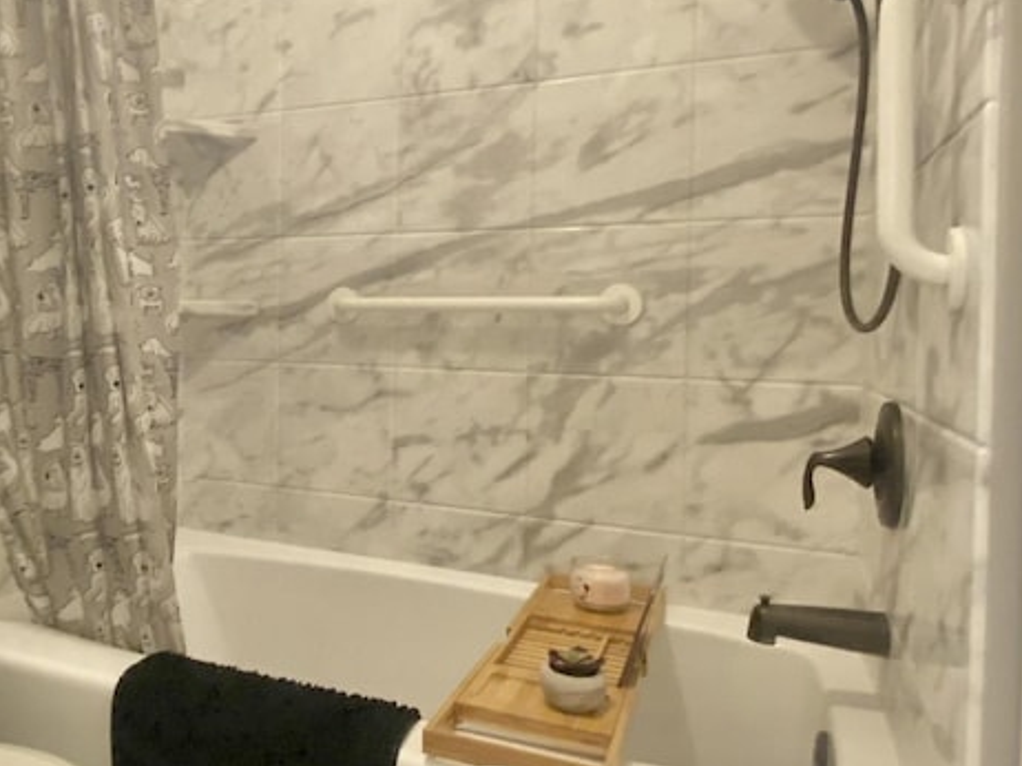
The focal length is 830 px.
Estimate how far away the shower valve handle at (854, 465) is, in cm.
117.2
